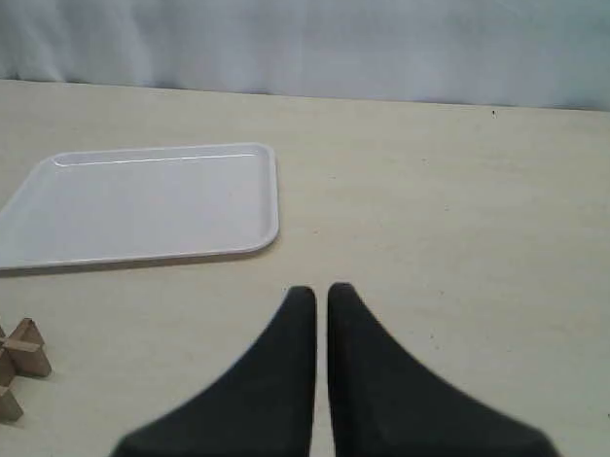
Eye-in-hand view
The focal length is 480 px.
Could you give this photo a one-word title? Workspace
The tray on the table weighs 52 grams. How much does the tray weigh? 52 grams
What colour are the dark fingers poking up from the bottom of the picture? They are black.
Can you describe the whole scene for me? A shallow, pale tray sits on the left side of a light wooden table, with a brown blocky object partly in view at the lower left edge. Two black gripper fingers reach in from the bottom, and a pale backdrop runs along the far side. Most of the right side of the table is empty.
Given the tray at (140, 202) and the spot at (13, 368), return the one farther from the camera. The tray sits farther back.
